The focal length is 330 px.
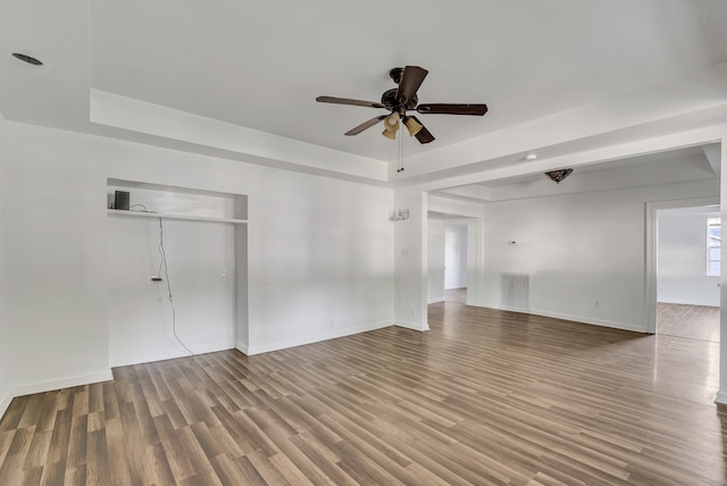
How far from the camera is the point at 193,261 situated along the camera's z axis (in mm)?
4566

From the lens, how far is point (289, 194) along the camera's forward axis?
503 centimetres

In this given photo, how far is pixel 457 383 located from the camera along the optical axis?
142 inches

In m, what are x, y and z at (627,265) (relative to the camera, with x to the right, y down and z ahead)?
(4.83, 0.41, 6.09)

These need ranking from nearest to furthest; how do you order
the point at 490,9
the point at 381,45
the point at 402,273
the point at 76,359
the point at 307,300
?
the point at 490,9 → the point at 381,45 → the point at 76,359 → the point at 307,300 → the point at 402,273

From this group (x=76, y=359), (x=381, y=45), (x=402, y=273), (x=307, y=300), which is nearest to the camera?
(x=381, y=45)

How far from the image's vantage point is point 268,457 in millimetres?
2326

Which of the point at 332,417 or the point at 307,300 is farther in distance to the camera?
the point at 307,300

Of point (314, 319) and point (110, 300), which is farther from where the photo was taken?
point (314, 319)

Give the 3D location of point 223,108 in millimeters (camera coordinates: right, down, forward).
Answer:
(-1529, -1467, 3627)

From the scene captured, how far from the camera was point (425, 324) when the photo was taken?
6.01 meters

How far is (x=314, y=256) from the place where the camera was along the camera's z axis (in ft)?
17.4

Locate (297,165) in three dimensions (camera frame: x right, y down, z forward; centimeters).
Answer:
(-95, -111, 474)

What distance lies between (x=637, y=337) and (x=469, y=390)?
397 centimetres

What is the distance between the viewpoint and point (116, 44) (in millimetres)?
2486

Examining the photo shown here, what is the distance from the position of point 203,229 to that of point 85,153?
60.3 inches

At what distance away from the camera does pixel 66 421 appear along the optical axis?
2.77m

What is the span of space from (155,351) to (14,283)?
5.27ft

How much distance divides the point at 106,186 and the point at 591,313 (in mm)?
8076

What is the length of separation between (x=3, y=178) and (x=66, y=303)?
131 cm

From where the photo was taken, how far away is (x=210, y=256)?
15.5ft

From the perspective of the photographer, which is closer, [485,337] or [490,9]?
[490,9]

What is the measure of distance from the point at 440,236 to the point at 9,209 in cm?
814
